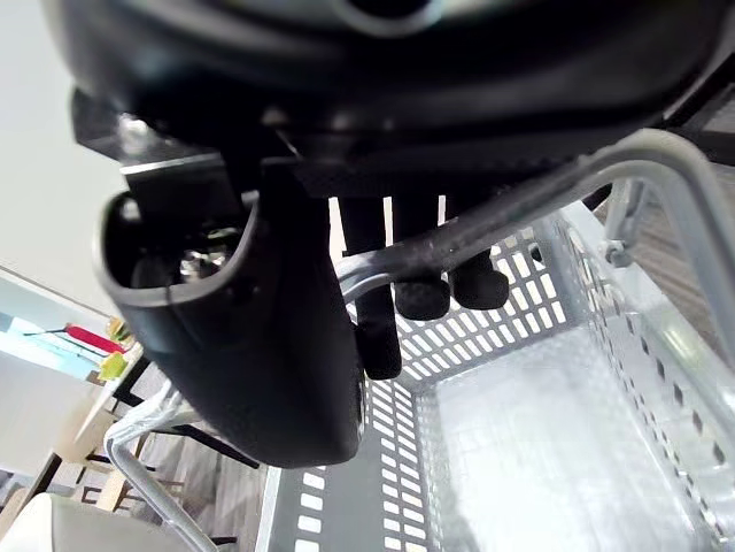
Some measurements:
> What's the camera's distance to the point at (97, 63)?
4.5 centimetres
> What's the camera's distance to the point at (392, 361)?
12.2 centimetres
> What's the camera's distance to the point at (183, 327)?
5.2 centimetres
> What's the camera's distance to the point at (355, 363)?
9.2 centimetres
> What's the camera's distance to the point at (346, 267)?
9.0 centimetres
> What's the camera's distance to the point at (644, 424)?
25.0 centimetres
